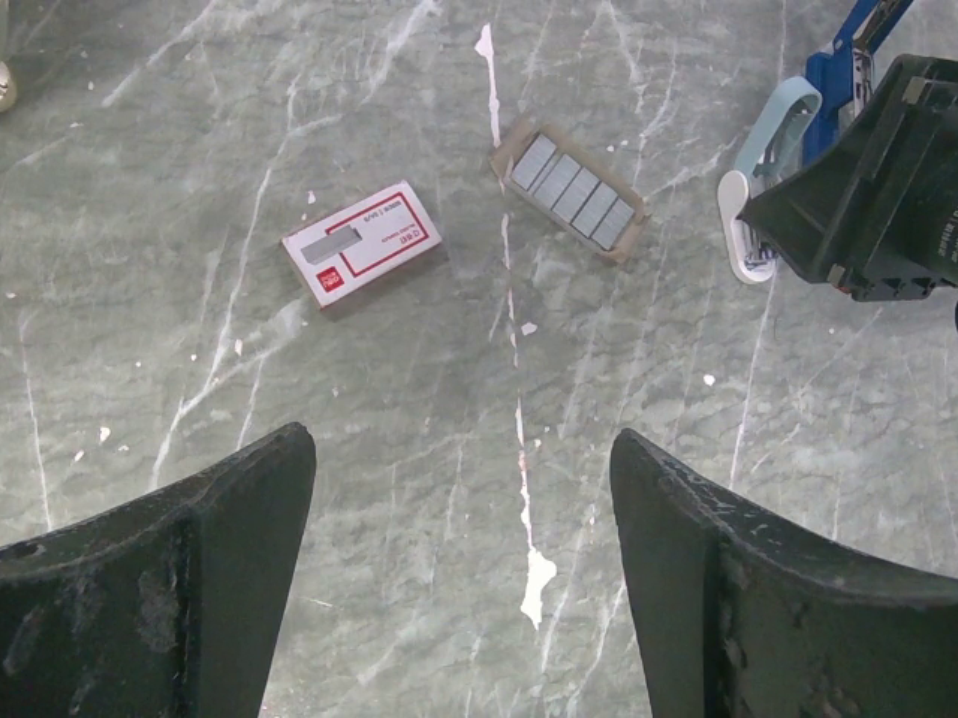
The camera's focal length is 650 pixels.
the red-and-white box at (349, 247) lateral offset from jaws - 6.0cm left.
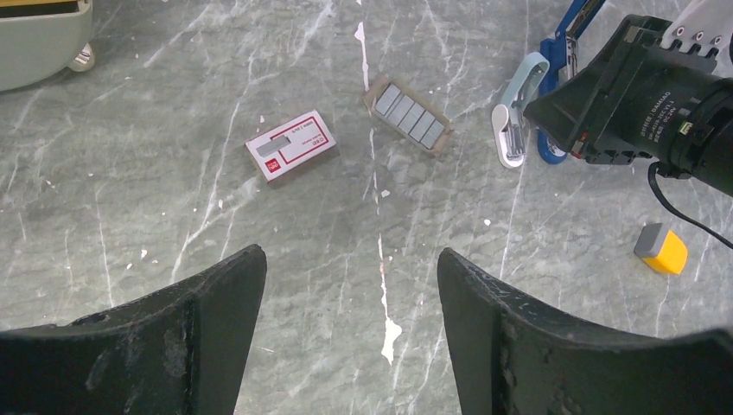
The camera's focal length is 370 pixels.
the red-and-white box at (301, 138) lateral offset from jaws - 5.1cm left.
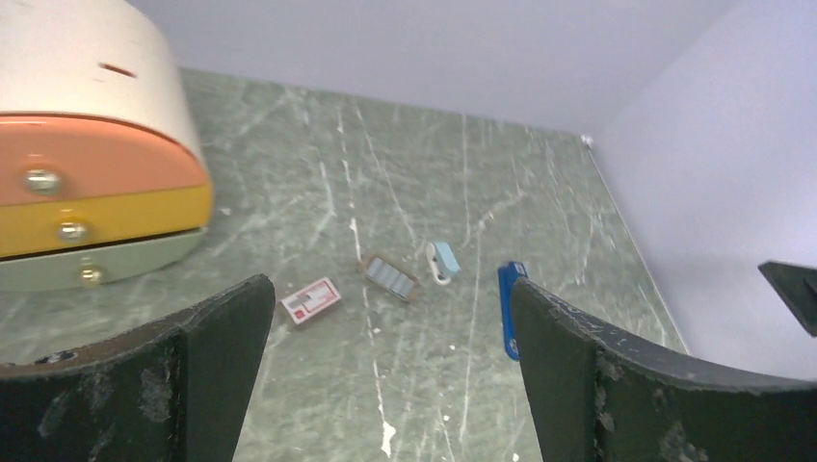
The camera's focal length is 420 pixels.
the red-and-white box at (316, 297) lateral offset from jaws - 11.2cm left.
